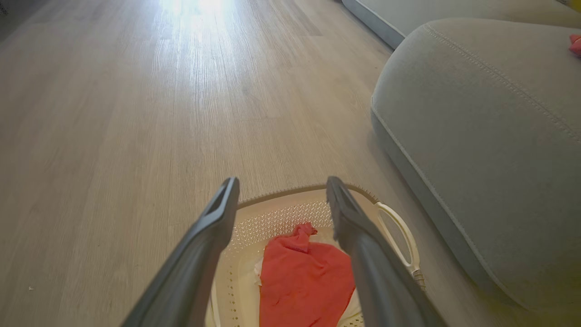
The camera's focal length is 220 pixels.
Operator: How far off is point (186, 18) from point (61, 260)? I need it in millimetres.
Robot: 1179 mm
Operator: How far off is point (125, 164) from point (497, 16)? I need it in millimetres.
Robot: 1151 mm
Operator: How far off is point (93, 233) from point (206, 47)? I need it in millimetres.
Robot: 826 mm
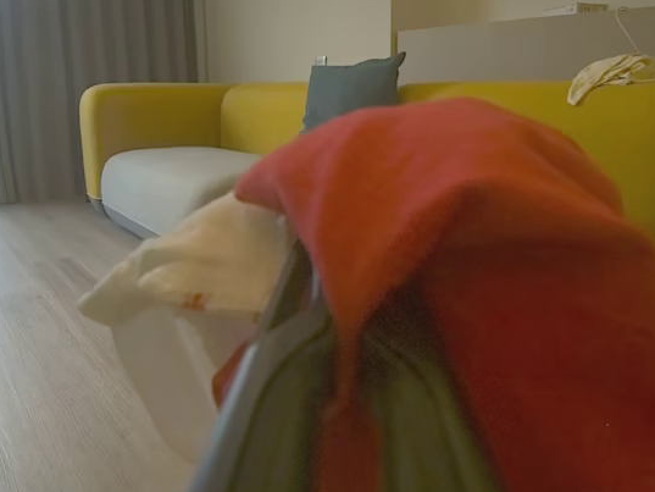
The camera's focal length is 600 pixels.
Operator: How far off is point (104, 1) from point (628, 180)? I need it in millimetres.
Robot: 3038 mm
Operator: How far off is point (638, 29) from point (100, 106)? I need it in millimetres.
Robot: 2197 mm
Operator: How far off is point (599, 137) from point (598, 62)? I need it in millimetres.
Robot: 231 mm
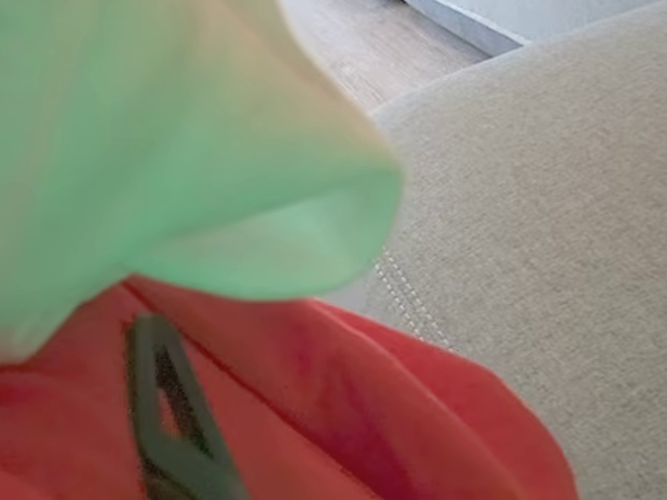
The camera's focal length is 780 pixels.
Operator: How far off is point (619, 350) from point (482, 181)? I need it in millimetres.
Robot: 127 mm
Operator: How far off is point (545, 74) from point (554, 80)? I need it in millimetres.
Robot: 11 mm
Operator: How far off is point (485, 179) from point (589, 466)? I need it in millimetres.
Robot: 166 mm
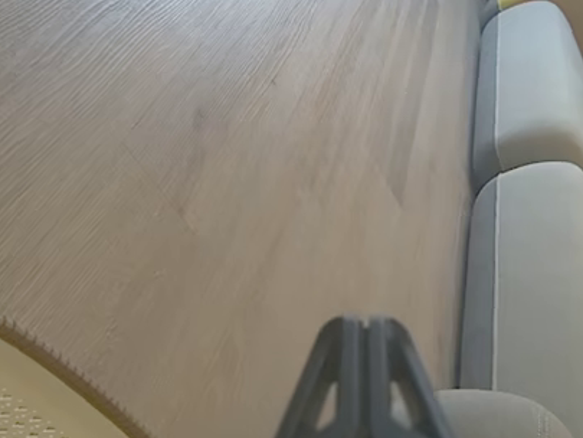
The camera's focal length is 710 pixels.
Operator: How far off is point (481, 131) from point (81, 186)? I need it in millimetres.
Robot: 1535 mm
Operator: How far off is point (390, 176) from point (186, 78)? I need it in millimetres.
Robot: 615 mm
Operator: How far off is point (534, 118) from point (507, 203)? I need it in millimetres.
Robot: 358 mm
